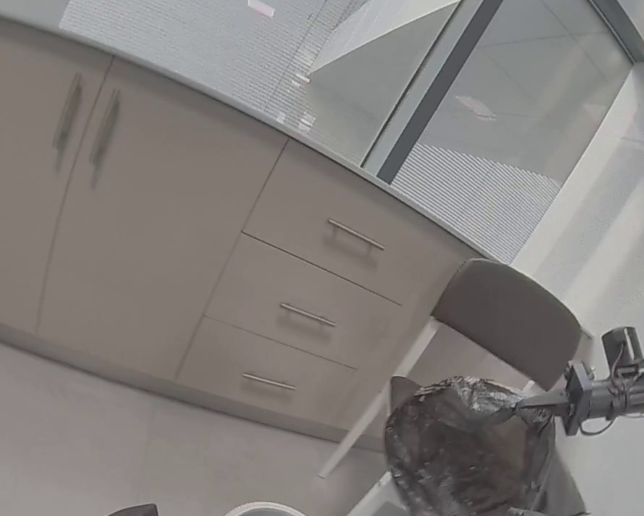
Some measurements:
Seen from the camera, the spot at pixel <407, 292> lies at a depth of 37.1 in.
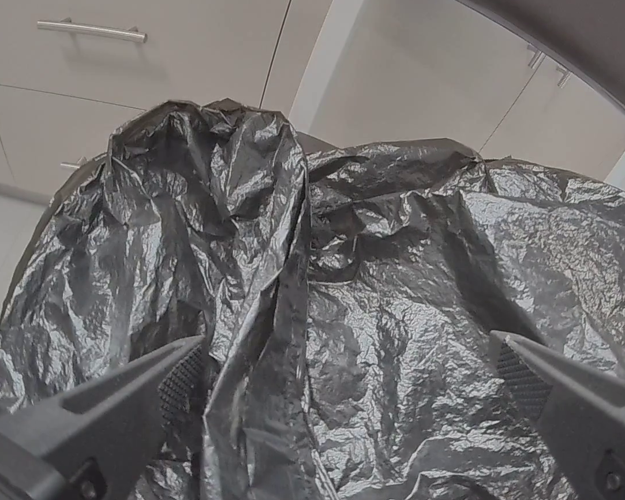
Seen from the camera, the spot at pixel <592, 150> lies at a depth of 17.7 in.
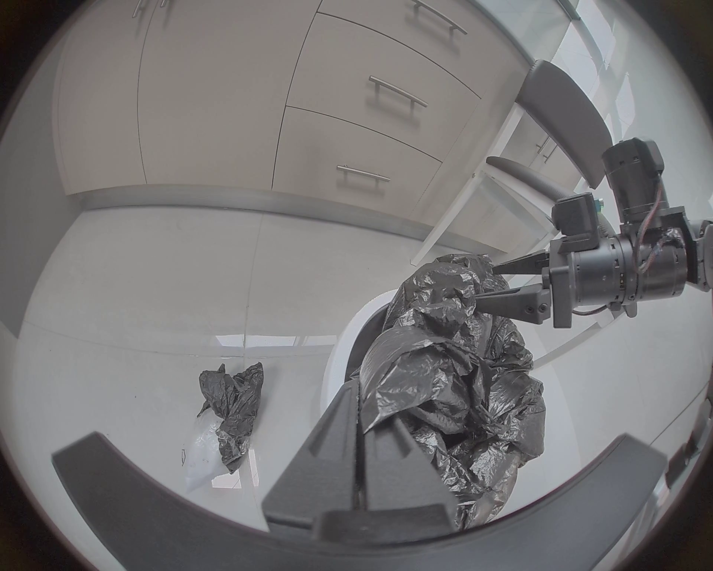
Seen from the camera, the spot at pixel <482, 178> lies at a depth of 15.9 in.
